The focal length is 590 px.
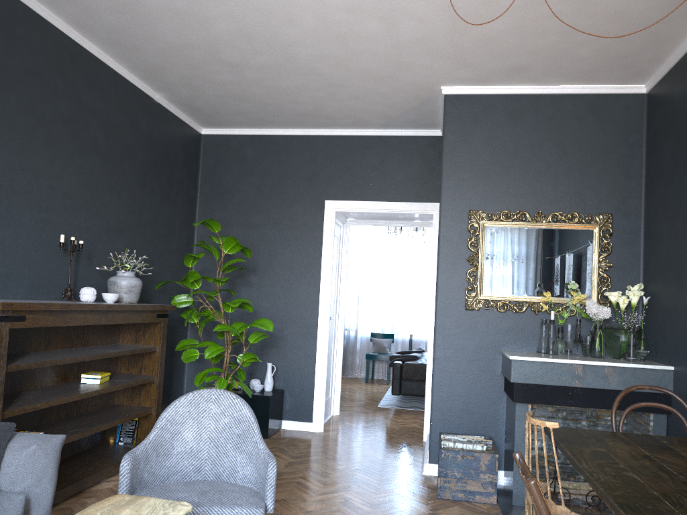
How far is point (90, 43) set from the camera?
13.8 ft

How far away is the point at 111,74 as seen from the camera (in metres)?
4.53

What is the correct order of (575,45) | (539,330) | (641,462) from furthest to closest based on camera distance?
(539,330) > (575,45) > (641,462)

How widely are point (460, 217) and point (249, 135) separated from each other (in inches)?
103

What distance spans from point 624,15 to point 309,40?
193cm

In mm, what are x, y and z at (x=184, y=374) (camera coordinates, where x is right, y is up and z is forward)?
(-1622, -1095, 6055)

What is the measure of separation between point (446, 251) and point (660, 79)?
191 cm

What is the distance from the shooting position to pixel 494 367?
4492 millimetres

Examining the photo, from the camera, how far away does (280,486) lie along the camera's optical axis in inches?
158

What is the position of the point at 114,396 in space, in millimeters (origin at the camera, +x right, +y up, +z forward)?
(-1801, -1019, 4676)

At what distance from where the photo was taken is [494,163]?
4599 mm

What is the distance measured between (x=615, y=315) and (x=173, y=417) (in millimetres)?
3259

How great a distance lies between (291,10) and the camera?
11.8 ft

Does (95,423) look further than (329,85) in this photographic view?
No

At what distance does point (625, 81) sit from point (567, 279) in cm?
152

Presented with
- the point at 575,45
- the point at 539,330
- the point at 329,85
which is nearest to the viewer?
the point at 575,45

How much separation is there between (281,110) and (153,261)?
1.80 m

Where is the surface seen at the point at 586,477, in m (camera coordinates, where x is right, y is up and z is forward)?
(0.82, -0.71, 2.01)

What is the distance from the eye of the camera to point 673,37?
3675 millimetres

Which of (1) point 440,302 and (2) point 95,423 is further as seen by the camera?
(1) point 440,302

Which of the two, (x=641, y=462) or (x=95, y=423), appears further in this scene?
(x=95, y=423)

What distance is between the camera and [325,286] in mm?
5865

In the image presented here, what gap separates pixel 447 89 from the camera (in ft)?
15.4
